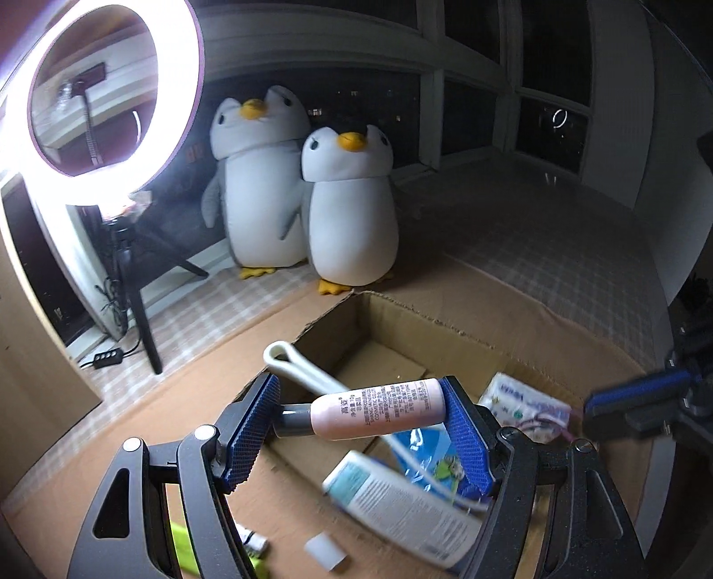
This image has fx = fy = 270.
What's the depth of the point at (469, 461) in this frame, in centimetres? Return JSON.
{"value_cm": 7.4}

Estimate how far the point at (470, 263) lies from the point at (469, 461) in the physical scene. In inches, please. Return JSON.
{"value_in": 14.6}

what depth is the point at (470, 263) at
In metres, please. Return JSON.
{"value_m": 0.400}

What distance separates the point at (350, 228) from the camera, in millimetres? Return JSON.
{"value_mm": 292}

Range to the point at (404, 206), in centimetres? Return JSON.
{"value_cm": 33.2}

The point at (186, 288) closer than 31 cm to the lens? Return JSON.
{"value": false}

